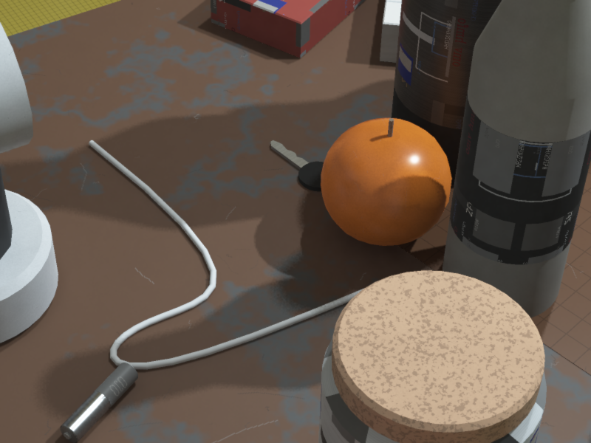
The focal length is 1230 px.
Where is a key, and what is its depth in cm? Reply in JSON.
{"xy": [305, 167], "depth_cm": 68.6}
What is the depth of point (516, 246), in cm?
57.4
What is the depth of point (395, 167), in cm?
60.4
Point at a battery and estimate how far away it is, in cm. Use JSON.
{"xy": [99, 402], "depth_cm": 55.7}
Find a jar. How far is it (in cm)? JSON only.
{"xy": [432, 365], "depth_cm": 45.5}
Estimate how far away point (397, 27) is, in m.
0.74
